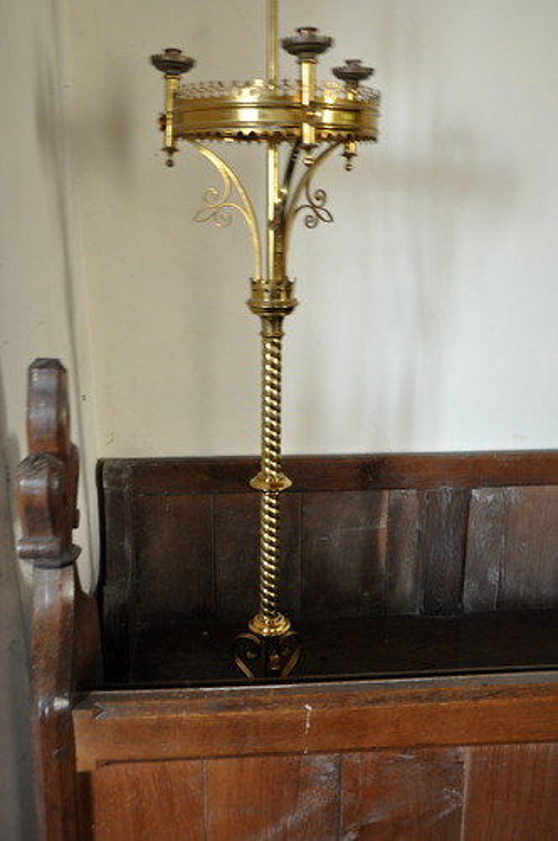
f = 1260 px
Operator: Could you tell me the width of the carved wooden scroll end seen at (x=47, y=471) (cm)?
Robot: 10.1 centimeters
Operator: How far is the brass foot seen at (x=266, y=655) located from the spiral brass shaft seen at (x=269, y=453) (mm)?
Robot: 475 millimeters
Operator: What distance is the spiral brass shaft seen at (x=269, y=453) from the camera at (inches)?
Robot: 108.8 inches
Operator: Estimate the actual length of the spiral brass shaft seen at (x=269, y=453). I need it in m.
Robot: 0.776 meters
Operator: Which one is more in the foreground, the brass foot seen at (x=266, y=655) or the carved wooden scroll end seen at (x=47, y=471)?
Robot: The carved wooden scroll end
